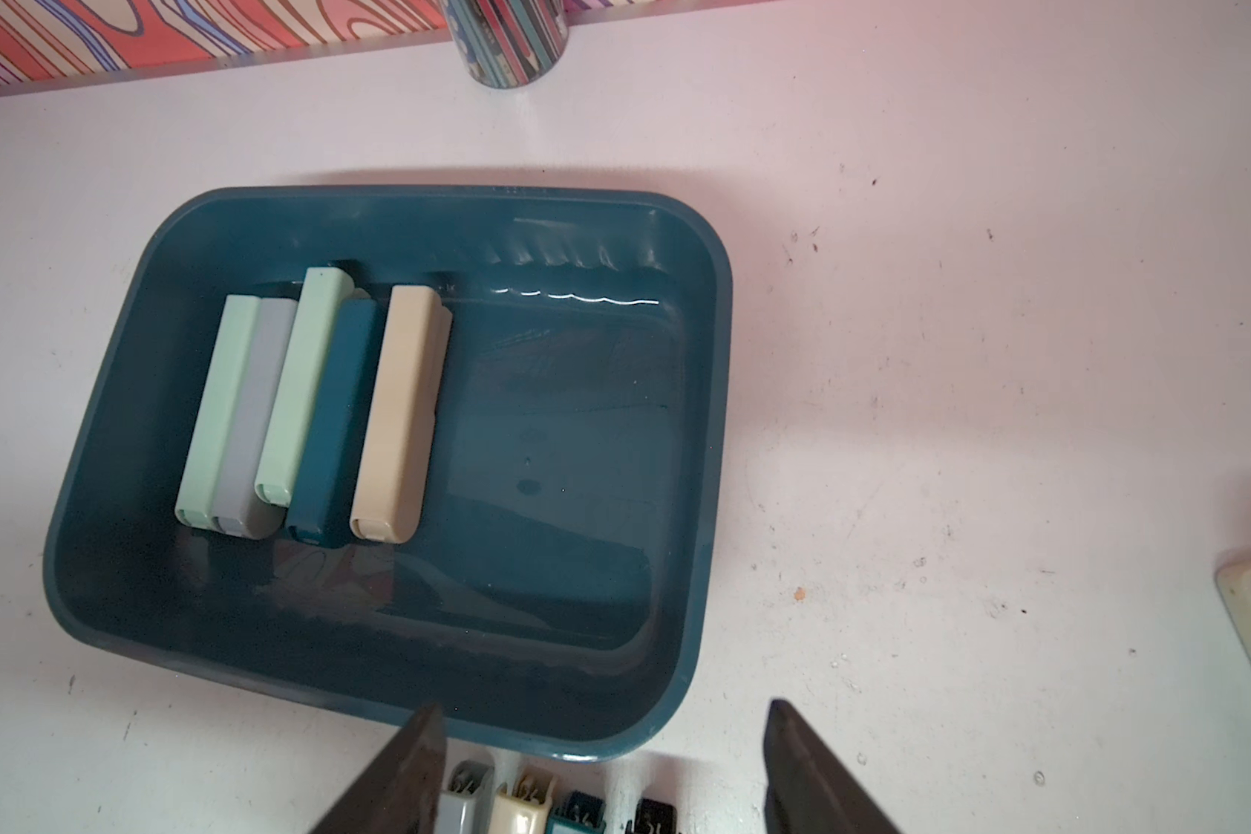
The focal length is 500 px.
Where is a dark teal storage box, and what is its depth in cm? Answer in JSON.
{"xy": [531, 614], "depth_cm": 28.6}
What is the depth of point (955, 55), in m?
0.322
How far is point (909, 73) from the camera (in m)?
0.324
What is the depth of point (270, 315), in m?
0.317
